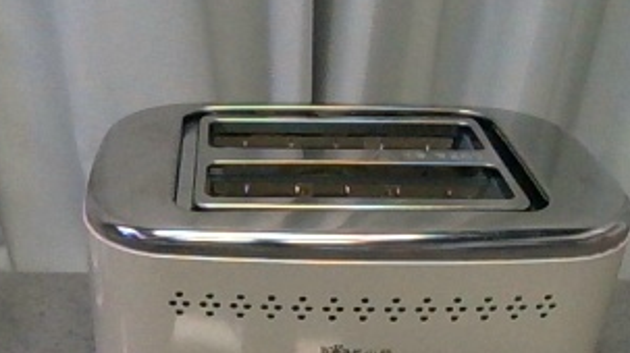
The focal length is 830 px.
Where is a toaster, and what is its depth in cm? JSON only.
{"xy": [352, 297], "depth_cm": 35.2}
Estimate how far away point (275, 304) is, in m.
0.356
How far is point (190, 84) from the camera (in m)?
0.568
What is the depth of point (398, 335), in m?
0.363
